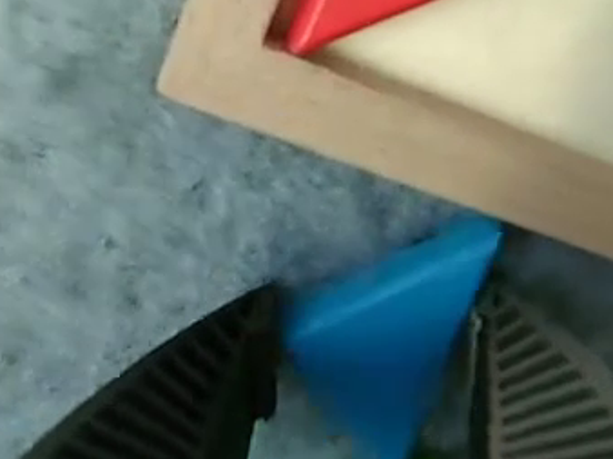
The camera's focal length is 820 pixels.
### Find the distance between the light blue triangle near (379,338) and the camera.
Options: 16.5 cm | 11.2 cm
11.2 cm

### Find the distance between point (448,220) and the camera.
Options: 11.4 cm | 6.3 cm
11.4 cm

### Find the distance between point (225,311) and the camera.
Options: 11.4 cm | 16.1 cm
11.4 cm

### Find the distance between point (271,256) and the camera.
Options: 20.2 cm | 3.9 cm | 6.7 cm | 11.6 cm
11.6 cm

